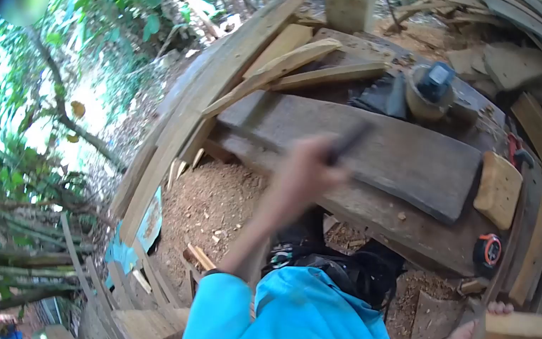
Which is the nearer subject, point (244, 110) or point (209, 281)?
point (209, 281)

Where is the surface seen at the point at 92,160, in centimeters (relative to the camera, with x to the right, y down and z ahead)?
(-695.7, -47.2, 639.4)

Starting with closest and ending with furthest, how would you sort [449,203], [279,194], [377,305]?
[279,194] → [449,203] → [377,305]

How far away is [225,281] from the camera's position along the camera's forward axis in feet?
0.884

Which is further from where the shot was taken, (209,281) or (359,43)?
(359,43)

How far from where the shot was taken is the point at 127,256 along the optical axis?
170.1 cm

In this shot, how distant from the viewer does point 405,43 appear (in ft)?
4.694

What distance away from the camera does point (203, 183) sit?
1.430 m

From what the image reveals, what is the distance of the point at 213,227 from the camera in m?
1.276

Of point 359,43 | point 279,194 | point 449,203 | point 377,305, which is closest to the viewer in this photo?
point 279,194

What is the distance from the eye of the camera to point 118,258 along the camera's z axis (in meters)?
1.877

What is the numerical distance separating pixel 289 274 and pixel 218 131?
34.3 centimetres

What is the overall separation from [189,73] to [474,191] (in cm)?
76.1

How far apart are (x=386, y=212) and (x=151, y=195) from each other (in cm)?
47.3

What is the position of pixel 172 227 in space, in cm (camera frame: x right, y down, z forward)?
(-70.8, 39.9, 140.2)

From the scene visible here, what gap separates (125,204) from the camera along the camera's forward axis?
467 mm

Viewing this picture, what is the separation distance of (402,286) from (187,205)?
4.625 ft

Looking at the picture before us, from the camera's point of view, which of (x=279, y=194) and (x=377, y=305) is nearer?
(x=279, y=194)

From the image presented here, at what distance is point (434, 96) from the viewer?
0.956 ft

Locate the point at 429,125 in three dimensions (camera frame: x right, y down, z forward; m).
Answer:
(0.329, -0.099, 0.363)

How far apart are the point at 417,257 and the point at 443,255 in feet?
0.278

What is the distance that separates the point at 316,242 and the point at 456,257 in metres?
0.331

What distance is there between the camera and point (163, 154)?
447 mm
